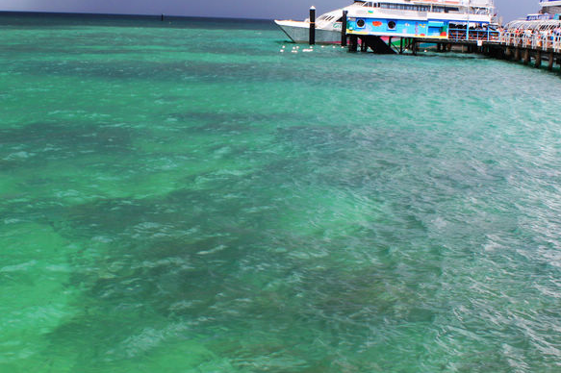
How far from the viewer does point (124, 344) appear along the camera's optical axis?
25.4 ft

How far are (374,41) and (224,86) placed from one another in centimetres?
3592

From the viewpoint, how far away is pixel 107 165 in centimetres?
1550

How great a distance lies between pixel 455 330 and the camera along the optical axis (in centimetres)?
857

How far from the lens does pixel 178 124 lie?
21674 millimetres

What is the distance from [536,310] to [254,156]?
962 centimetres

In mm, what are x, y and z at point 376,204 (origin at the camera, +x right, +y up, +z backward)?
(2071, -366, -13556)

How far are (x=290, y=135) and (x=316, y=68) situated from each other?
88.2 ft

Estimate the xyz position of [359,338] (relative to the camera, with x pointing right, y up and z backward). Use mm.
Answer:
(1000, -1950, -8177)

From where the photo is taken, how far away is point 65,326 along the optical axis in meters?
8.07

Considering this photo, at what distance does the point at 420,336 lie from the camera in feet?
27.4

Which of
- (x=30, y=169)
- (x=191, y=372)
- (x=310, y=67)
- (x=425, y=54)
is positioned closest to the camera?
(x=191, y=372)

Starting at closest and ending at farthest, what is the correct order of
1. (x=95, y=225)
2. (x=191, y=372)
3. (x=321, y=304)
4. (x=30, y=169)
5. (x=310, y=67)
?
(x=191, y=372), (x=321, y=304), (x=95, y=225), (x=30, y=169), (x=310, y=67)

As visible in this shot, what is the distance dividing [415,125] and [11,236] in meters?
16.4

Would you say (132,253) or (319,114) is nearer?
(132,253)

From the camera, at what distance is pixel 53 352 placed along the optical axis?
24.7 ft

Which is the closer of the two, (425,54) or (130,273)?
(130,273)

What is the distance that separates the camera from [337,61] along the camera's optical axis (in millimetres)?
54320

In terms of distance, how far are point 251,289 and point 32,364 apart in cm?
327

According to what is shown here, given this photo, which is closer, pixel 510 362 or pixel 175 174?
pixel 510 362

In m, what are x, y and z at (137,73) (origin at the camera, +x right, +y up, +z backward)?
(-9.55, 7.52, -39.53)

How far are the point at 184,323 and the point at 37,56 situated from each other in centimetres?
4926

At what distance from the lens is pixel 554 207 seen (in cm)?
1402
